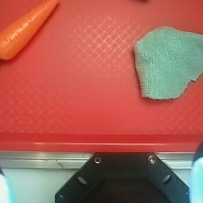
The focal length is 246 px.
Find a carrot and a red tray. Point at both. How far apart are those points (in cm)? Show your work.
Carrot: pixel (24, 30), depth ≈ 26.7 cm
Red tray: pixel (101, 123), depth ≈ 27.9 cm
Difference in the image plane ≈ 13.4 cm
Depth difference = 27.9 - 26.7 = 1.2 cm
Total distance = √(difference in the image plane² + depth difference²) = √(13.4² + 1.2²) = 13.5 cm
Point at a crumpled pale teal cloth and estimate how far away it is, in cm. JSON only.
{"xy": [169, 62], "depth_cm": 26.1}
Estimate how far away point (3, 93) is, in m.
0.278
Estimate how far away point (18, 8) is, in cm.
28.4
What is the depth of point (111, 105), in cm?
28.0
